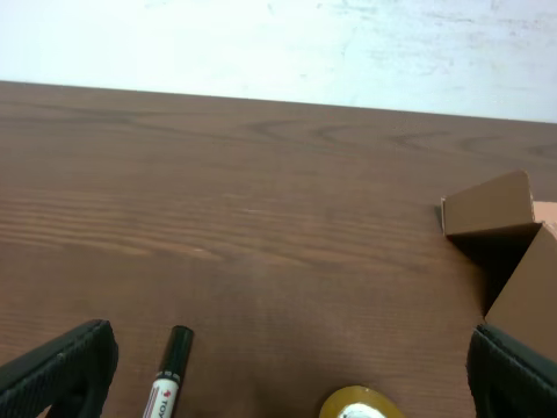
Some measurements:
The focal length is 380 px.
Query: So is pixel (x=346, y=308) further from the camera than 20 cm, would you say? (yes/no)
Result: Yes
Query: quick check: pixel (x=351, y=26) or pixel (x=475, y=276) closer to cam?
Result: Pixel (x=475, y=276)
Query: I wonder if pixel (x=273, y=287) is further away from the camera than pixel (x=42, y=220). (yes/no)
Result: No
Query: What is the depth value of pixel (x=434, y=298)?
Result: Approx. 30.4 cm
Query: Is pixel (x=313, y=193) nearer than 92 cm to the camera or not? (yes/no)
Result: Yes
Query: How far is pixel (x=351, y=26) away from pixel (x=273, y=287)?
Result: Approx. 38.7 cm
